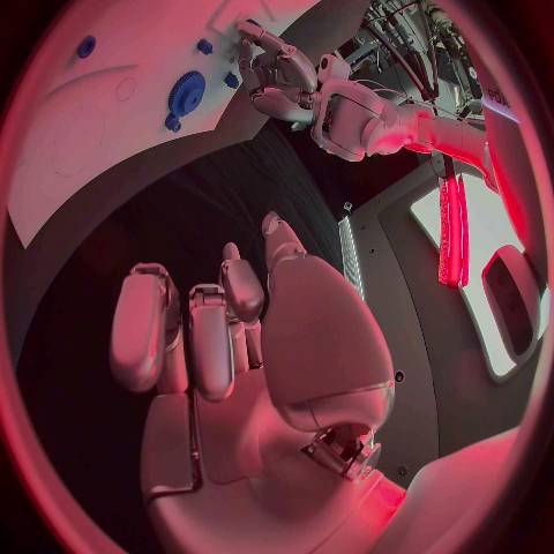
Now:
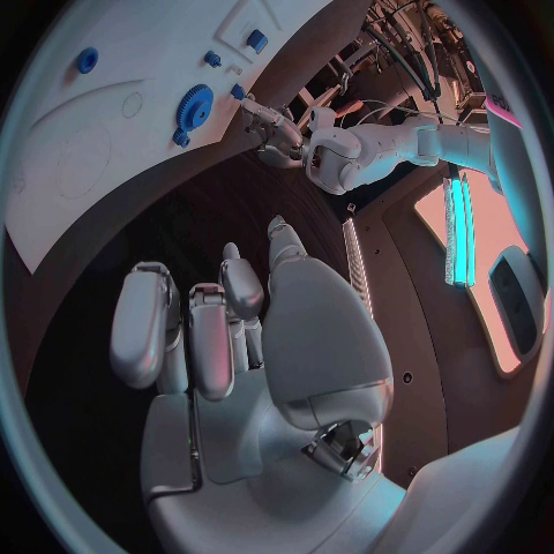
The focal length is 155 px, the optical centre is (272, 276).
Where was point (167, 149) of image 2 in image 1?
[159, 133]
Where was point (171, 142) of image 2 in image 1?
[163, 127]
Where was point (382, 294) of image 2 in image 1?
[376, 293]
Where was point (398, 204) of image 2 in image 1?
[394, 205]
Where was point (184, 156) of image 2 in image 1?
[175, 142]
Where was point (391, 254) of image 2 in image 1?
[386, 253]
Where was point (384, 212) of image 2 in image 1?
[380, 212]
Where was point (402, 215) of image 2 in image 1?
[397, 215]
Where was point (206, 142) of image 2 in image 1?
[198, 130]
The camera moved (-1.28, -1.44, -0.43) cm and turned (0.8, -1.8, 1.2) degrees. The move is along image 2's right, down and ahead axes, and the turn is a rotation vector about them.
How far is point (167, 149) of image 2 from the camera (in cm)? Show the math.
Match in image 1: (159, 133)
Lens distortion: too large to triangulate
Depth ≈ 17.5 cm
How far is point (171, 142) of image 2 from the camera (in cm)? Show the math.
Match in image 1: (163, 127)
Lens distortion: too large to triangulate
Depth ≈ 17.0 cm
